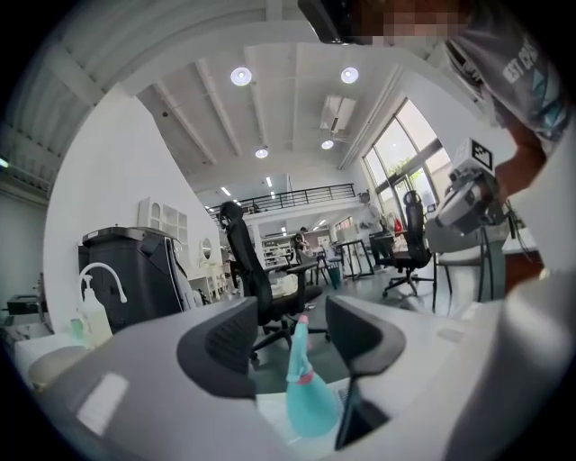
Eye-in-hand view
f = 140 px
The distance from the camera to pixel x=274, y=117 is 4854 millimetres.
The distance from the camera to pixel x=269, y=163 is 6910 millimetres.
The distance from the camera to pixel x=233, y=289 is 3536 millimetres.
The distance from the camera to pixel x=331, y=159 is 7115 millimetres.
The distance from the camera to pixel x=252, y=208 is 6861 millimetres.
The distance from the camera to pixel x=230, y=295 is 2971 millimetres.
